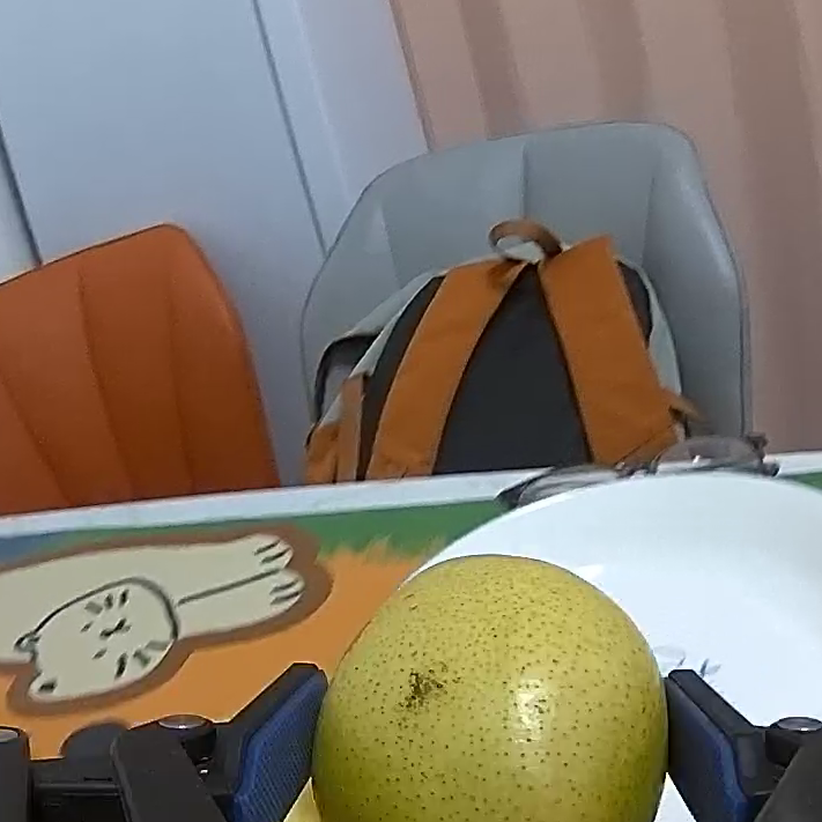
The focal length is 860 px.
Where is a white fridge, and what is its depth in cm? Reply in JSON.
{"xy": [185, 31], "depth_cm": 99.5}
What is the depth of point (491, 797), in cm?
10.5
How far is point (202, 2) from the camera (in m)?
0.973
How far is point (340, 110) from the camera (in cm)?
107.1
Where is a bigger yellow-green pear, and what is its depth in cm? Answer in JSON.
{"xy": [487, 768], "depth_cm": 10.7}
